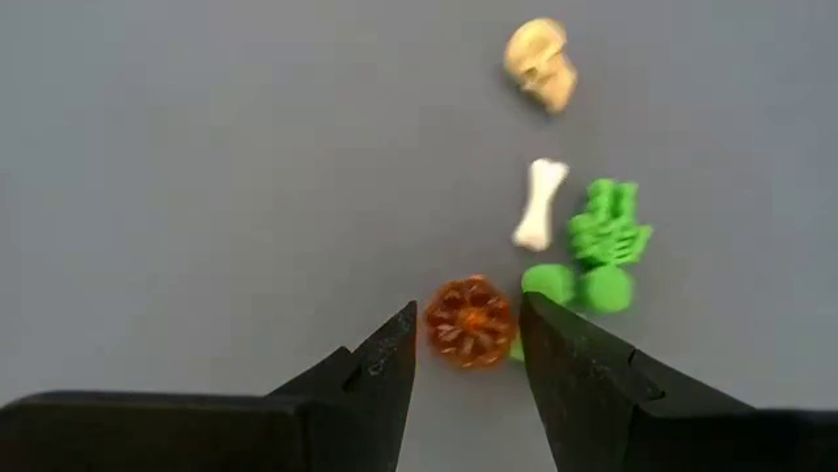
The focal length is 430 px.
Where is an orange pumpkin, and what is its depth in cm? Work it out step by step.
Position in the image: (468, 321)
Endpoints: (459, 280), (481, 368)
Size in the image = sqrt((481 - 459)^2 + (368 - 280)^2) = 91 px
Actual size ≈ 2.3 cm
Distance from the camera = focal length * actual size / size in the image = 430 * 2.3 / 91 = 10.9 cm
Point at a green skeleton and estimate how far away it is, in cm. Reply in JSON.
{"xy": [605, 236], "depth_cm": 10.8}
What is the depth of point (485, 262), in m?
0.115
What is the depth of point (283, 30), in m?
0.118
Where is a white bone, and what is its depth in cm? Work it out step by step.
Position in the image: (537, 205)
Endpoints: (529, 248), (550, 161)
Size in the image = sqrt((550 - 529)^2 + (248 - 161)^2) = 89 px
Actual size ≈ 2.4 cm
Distance from the camera = focal length * actual size / size in the image = 430 * 2.4 / 89 = 11.6 cm
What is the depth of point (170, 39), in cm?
11.6
